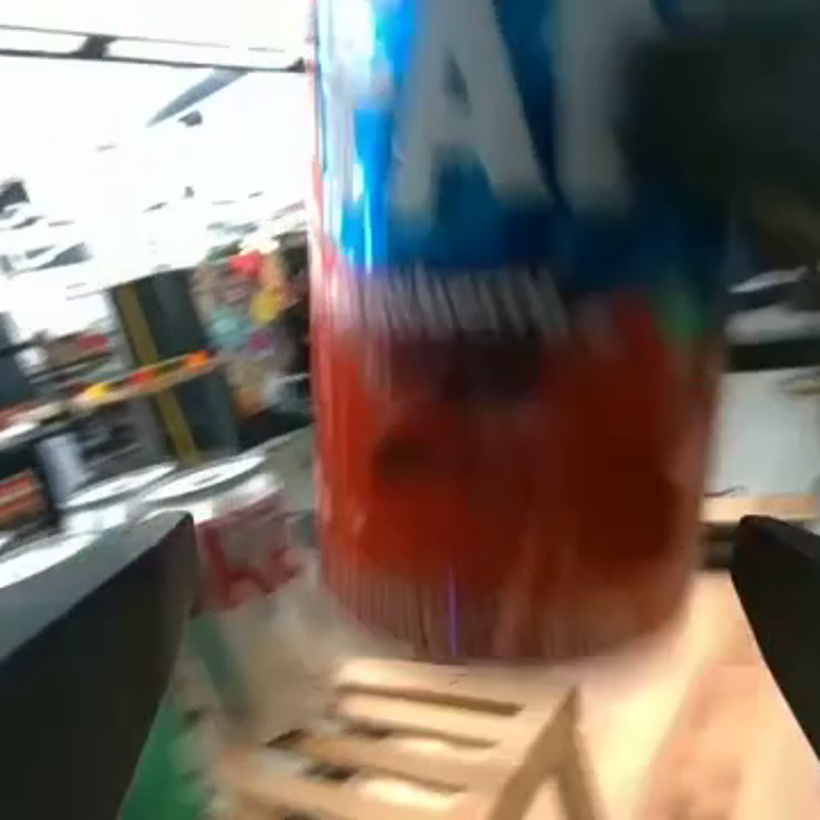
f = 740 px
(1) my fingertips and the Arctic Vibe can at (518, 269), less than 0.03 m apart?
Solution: No.
